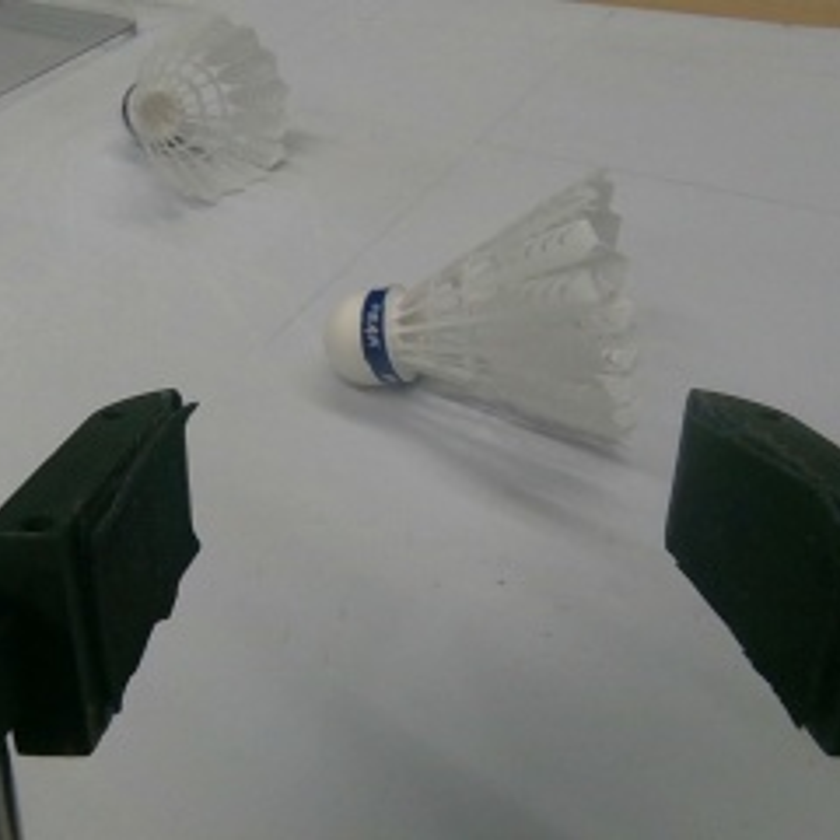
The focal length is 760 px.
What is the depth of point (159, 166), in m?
0.301
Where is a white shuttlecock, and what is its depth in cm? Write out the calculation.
Pixel: (204, 99)
Opposite edges: (143, 151), (274, 69)
Apparent size = sqrt((274 - 143)**2 + (151 - 69)**2) = 155 px
True size ~ 6.0 cm
Distance = focal length * true size / apparent size = 760 * 6.0 / 155 = 29.4 cm
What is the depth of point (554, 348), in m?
0.161
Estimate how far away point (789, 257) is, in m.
0.232
